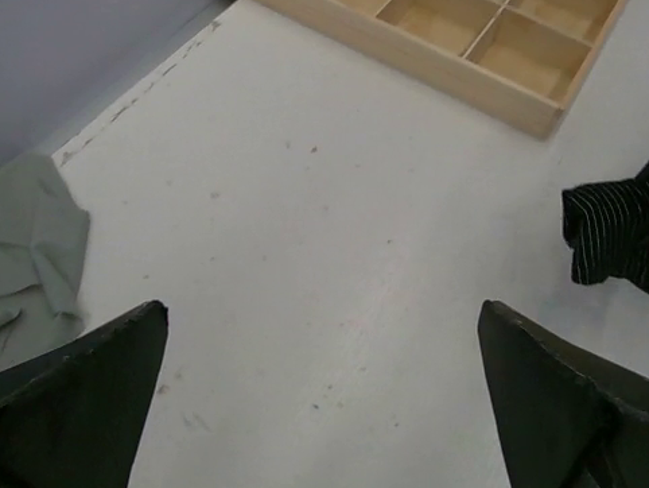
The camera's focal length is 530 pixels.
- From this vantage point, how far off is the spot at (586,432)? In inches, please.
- about 3.3 in
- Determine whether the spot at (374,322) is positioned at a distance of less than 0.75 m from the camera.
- yes
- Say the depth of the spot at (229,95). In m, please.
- about 0.559 m
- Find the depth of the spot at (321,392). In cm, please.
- about 41.4 cm
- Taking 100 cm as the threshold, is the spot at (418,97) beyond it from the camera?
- no
